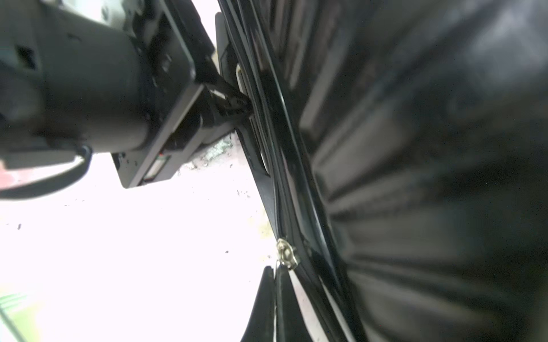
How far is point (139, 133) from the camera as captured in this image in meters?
0.089

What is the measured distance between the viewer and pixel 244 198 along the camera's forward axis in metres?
0.217

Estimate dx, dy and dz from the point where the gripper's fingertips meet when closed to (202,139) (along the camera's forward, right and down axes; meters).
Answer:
(0.014, -0.040, -0.066)

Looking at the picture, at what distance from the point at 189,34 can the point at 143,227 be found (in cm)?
18.6

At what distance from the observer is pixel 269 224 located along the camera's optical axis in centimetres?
21.0

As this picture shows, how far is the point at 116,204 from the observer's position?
0.201m

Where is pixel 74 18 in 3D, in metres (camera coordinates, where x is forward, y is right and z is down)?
(0.070, -0.072, -0.051)

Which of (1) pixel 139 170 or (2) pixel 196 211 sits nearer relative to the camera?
(1) pixel 139 170

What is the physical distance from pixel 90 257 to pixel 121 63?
19.6 cm

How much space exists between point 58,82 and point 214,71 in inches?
2.01

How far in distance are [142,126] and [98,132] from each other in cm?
1.7

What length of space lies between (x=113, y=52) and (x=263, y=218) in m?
0.174

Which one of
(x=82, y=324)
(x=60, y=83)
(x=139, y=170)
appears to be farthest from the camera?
(x=82, y=324)

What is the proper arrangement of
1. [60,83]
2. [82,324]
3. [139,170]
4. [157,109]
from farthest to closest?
[82,324] > [139,170] > [157,109] > [60,83]

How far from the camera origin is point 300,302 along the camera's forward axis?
0.188 meters

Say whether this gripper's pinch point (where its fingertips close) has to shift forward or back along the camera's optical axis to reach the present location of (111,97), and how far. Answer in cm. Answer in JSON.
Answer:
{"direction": "back", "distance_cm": 2.2}

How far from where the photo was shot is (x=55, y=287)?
0.174 m

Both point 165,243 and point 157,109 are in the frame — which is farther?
point 165,243

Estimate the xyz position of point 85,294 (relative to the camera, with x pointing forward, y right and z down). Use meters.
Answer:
(0.175, -0.169, 0.107)

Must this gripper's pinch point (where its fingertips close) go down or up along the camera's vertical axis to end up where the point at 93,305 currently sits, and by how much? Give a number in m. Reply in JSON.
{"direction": "down", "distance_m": 0.064}

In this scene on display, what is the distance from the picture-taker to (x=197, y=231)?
20.1 centimetres

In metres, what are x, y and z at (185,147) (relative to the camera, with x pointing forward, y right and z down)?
(0.107, -0.048, -0.011)

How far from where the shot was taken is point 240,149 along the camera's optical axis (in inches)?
9.25

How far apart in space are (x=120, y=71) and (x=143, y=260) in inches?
6.94

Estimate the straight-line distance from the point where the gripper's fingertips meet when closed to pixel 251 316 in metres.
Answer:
0.031

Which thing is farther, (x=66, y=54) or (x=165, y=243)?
(x=165, y=243)

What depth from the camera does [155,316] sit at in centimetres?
17.4
